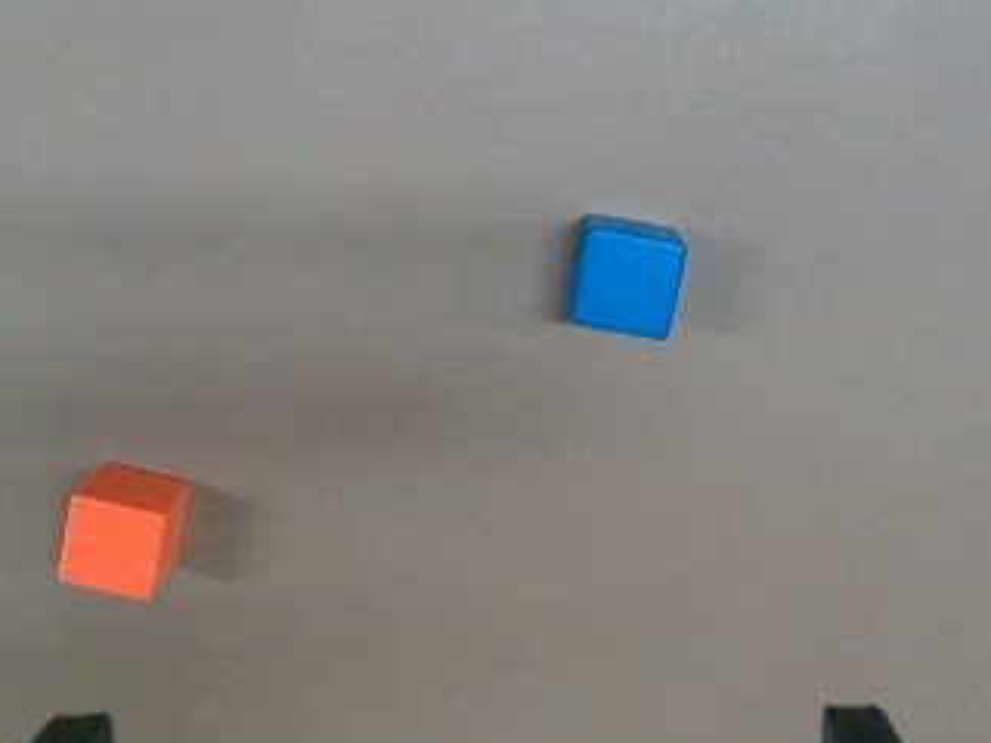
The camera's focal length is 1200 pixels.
Query: Measured horizontally, which side edge of the photo is a shorter distance from the orange block @ [125, 518]: right or left?
Result: Left.
Query: Moving the orange block @ [125, 518] away from the photo's centre by pushing: which side is the pusher on, left or right?
Result: Right.
